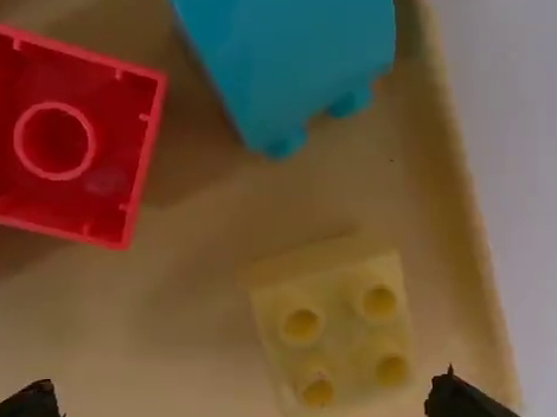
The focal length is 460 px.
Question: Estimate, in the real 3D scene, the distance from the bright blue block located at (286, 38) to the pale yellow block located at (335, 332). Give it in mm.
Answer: 59 millimetres

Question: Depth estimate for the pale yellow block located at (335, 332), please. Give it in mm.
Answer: 99 millimetres

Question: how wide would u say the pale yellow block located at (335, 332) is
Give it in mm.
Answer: 32 millimetres

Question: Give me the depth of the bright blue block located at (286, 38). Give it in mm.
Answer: 74 millimetres

